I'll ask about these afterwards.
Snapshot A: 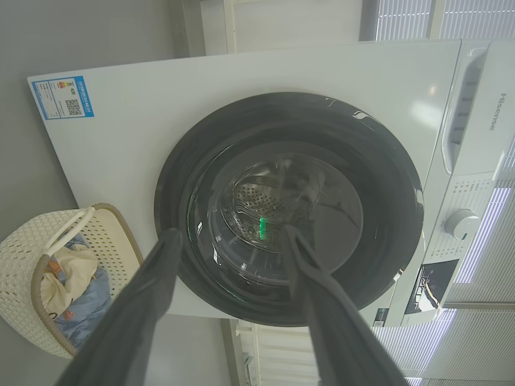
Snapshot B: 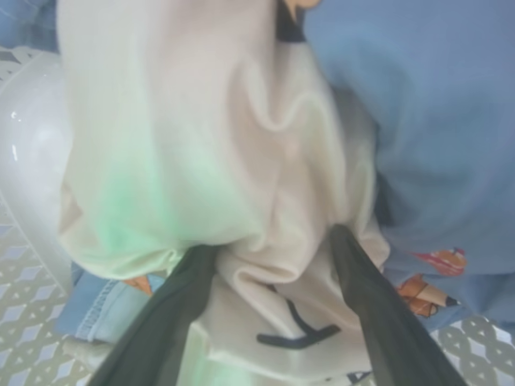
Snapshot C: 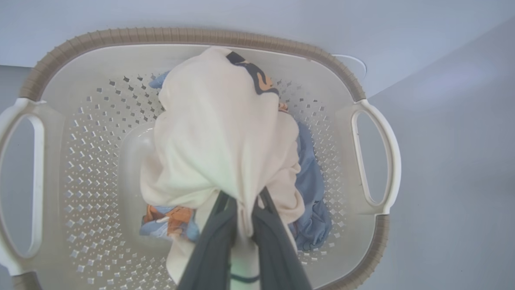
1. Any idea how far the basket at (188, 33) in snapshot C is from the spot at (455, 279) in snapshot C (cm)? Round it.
The distance is about 60 cm.
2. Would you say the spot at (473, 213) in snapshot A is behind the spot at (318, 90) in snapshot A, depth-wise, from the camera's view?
Yes.
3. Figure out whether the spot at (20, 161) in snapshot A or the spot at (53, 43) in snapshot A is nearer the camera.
The spot at (20, 161) in snapshot A.
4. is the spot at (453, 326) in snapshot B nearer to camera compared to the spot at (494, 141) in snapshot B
No.
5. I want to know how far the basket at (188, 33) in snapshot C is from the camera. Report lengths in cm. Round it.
I'd estimate 20 cm.
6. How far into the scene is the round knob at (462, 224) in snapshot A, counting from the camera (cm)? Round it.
Around 49 cm.
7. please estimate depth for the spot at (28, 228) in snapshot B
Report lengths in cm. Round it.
It's 14 cm away.
